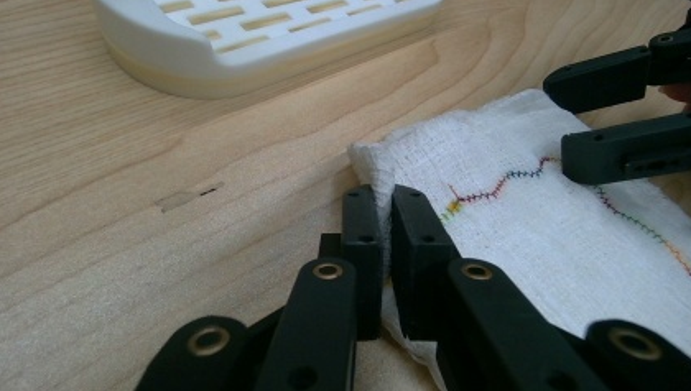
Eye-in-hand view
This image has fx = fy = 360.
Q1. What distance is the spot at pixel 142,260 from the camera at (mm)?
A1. The depth is 94 mm.

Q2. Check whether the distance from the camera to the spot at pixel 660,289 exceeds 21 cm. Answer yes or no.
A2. no

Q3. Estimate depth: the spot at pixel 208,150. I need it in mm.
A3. 117 mm or so.

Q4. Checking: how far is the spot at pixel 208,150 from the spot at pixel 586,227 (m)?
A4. Looks like 0.127 m.

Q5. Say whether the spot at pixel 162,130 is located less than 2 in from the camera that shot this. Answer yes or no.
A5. no

